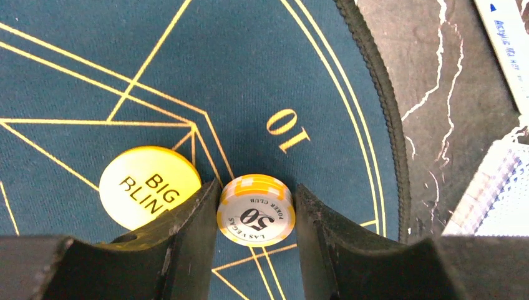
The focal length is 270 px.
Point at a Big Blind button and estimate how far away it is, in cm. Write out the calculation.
Pixel: (148, 184)
Edge pixels: (103, 206), (186, 158)
Apparent size = sqrt((186 - 103)^2 + (206 - 158)^2) = 96 px
Physical size ≈ 5.0 cm
Distance = focal length * physical size / apparent size = 270 * 5.0 / 96 = 14.1 cm
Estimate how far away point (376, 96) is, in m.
0.139
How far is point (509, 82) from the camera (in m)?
0.150
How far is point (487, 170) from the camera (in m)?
0.170
